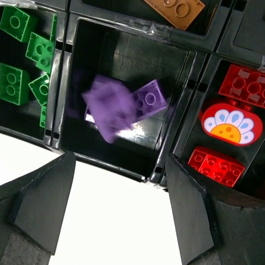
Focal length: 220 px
[INFO] lens-to-surface at (82, 238) distance: 15.1 in
[INFO] the blurred purple lego at (109, 105) z distance from camera: 10.1 in
[INFO] sensor-to-orange brick at (175, 10) distance: 8.4 in
[INFO] the surface at (88, 237) camera distance: 14.9 in
[INFO] foreground pick, the surface at (228, 197) vs the surface at (117, 232): the surface at (228, 197)
